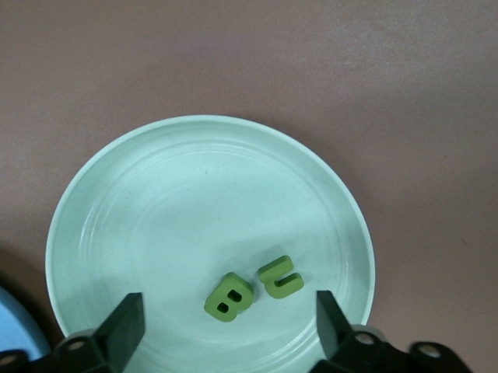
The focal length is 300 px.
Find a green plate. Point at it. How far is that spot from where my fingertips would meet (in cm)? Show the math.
Where the fingertips would meet: at (230, 297), depth ~ 16.4 cm
Green plate: at (116, 234), depth ~ 19.9 cm
Forward = object depth - fingertip depth = 19.9 - 16.4 = 3.5 cm
Right of the fingertips ~ -7.8 cm
Down from the fingertips ~ -2.9 cm
Distance = sqrt(forward**2 + right**2 + down**2) = sqrt(3.5**2 + (-7.8)**2 + (-2.9)**2) = 9.0 cm
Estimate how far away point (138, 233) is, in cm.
20.0
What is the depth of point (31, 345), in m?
0.198
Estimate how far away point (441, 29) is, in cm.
17.9
